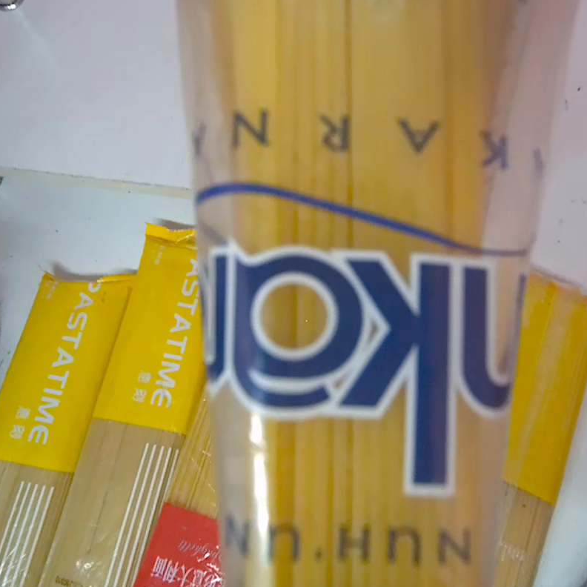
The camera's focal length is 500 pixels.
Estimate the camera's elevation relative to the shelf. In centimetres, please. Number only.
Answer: 39.6
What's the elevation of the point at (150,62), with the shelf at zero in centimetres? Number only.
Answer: 6.6
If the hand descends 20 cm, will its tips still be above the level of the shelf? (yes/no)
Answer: yes
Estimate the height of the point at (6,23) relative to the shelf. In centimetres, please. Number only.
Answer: 6.6
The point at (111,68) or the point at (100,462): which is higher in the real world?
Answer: point at (111,68)
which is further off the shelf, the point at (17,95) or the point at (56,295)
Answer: point at (17,95)
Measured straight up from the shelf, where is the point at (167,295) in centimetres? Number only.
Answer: 2.7
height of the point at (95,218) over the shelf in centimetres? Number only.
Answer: 0.0
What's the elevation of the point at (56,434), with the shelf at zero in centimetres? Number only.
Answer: 2.6
